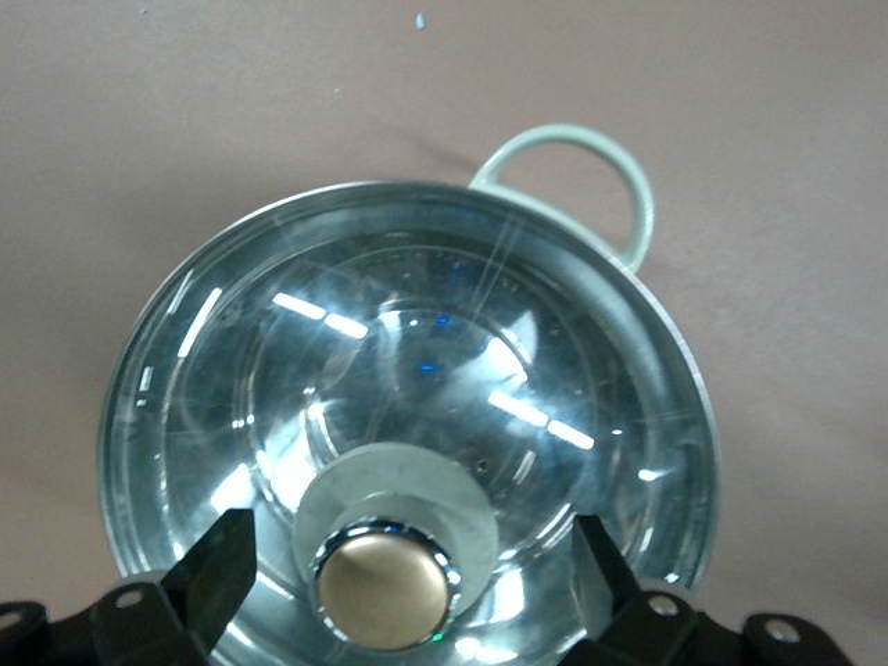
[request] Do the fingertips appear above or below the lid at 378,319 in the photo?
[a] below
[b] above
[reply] a
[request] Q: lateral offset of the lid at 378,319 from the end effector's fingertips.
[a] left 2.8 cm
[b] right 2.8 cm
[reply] a
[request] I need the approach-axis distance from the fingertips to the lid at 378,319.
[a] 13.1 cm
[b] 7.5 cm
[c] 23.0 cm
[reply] a
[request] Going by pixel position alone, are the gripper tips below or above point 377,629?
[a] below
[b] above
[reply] b
